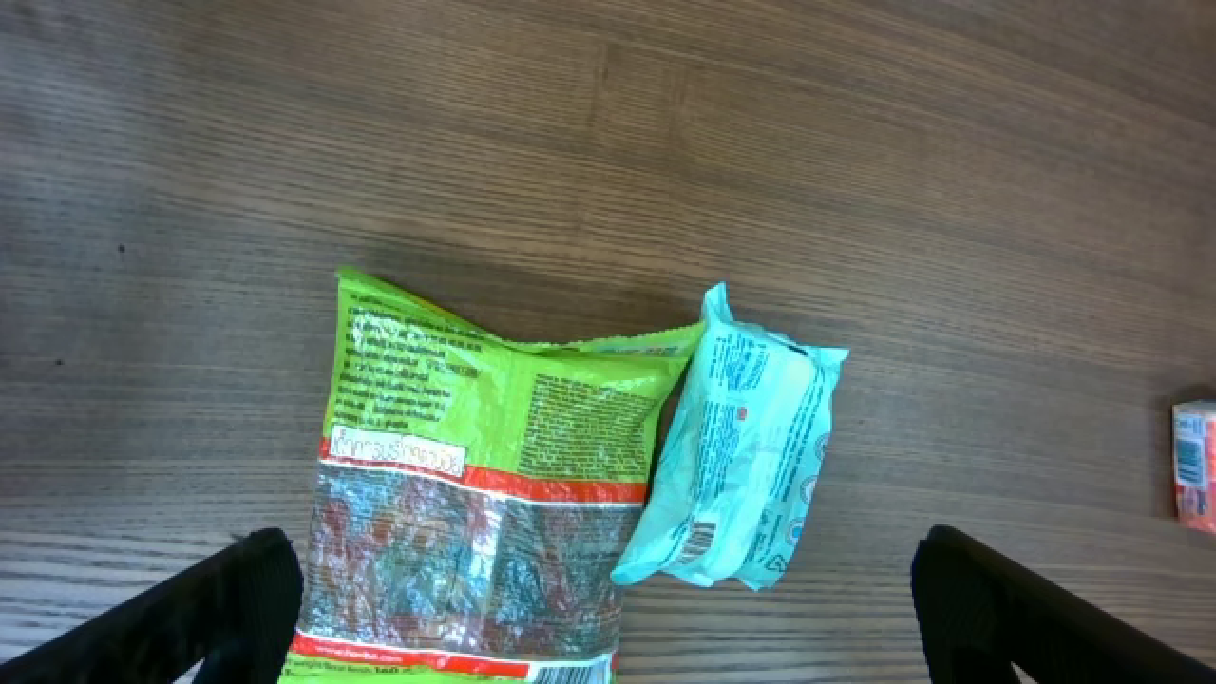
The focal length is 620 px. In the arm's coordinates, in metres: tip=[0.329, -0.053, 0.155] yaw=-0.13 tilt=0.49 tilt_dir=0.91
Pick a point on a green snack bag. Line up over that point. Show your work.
Green snack bag: at (487, 437)
Going straight down, the gripper lands at: (507, 420)
Offset right in the picture ≈ -0.007 m
Offset up in the picture ≈ -0.007 m
Picture right, in the arm's axes = (cos(yaw), sin(yaw)) = (cos(-0.13), sin(-0.13)) = (0.992, -0.130)
Picture up, in the arm's axes = (-sin(yaw), cos(yaw)) = (0.130, 0.992)
Move = offset right × picture right + offset up × picture up = -0.007 × (0.992, -0.130) + (-0.007) × (0.130, 0.992) = (-0.008, -0.006) m
Target = tip + move = (0.329, -0.053) + (-0.008, -0.006) = (0.321, -0.059) m
Distance to move = √((-0.008)² + (-0.006)²) = 0.010 m
Lined up already (within 0.02 m)? 0.010 < 0.02, so yes
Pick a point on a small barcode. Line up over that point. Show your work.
Small barcode: at (698, 540)
Going straight down, the gripper lands at: (507, 420)
Offset right in the picture ≈ 0.075 m
Offset up in the picture ≈ -0.050 m
Picture right, in the arm's axes = (cos(yaw), sin(yaw)) = (cos(-0.13), sin(-0.13)) = (0.992, -0.130)
Picture up, in the arm's axes = (-sin(yaw), cos(yaw)) = (0.130, 0.992)
Move = offset right × picture right + offset up × picture up = 0.075 × (0.992, -0.130) + (-0.050) × (0.130, 0.992) = (0.068, -0.059) m
Target = tip + move = (0.329, -0.053) + (0.068, -0.059) = (0.397, -0.112) m
Distance to move = √(0.068² + (-0.059)²) = 0.090 m
Lined up already (within 0.02 m)? 0.090 ≥ 0.02, so no
